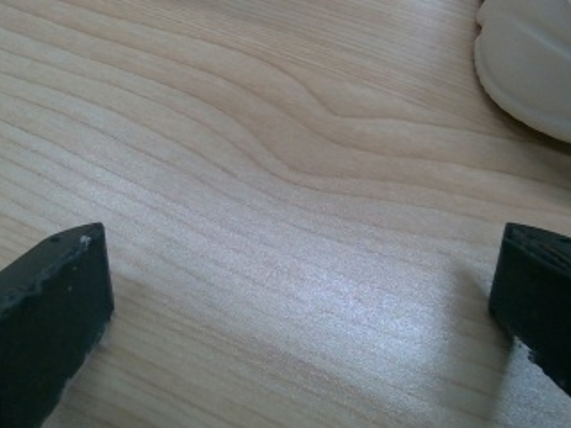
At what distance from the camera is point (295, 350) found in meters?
0.095

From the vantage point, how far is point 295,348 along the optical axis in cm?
9.5

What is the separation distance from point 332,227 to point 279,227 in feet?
0.049

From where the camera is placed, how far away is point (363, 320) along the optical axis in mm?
99

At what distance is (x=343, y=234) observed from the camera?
109 mm

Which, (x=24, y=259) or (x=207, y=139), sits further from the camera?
(x=207, y=139)

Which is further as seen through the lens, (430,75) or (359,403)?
(430,75)

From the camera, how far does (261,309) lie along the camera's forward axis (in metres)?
0.099

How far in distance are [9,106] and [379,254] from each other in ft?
0.418

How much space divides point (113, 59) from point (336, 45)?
0.262 ft

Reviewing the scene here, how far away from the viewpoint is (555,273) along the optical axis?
0.070 m

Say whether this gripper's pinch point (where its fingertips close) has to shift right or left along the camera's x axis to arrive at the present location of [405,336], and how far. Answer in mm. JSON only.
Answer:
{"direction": "right", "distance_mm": 27}

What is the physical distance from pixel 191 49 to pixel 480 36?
9.9cm

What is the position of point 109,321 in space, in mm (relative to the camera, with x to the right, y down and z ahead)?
(-44, 27, 95)

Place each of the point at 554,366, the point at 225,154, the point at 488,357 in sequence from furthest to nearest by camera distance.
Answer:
the point at 225,154
the point at 488,357
the point at 554,366

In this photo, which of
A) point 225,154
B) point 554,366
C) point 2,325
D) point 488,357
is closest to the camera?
point 2,325

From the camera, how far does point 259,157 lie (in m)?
0.118

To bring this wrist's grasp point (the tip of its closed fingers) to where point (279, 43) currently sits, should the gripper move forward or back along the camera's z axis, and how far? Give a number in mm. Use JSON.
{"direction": "forward", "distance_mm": 27}

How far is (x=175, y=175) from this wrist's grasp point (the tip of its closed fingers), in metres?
0.040

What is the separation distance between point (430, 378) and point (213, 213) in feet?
0.229

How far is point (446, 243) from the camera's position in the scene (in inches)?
4.28

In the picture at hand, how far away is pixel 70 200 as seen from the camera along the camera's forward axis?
4.32 inches

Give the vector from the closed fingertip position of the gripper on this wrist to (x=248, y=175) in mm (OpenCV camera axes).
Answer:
(-14, -18, 3)

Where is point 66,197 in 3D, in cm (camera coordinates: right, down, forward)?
(-6.4, -0.5, 11.0)

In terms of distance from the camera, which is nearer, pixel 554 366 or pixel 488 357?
pixel 554 366

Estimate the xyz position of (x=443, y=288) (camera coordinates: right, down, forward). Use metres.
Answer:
(0.041, 0.019, 0.103)

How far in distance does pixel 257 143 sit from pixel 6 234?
77mm
